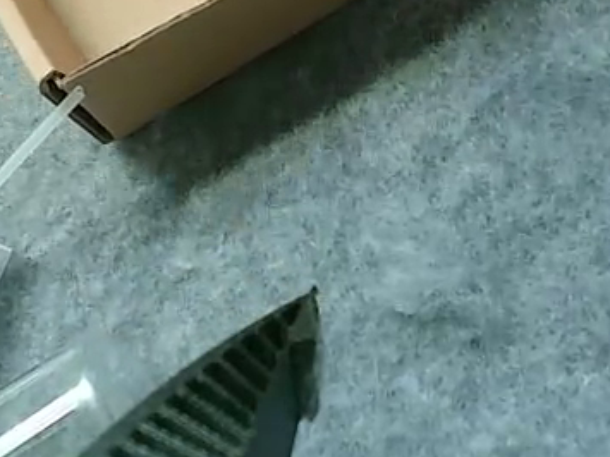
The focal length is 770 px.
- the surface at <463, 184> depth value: 20.4 cm
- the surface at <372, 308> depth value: 20.1 cm
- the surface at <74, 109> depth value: 19.3 cm
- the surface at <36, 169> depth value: 22.3 cm
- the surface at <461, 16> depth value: 21.5 cm
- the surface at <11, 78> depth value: 23.2 cm
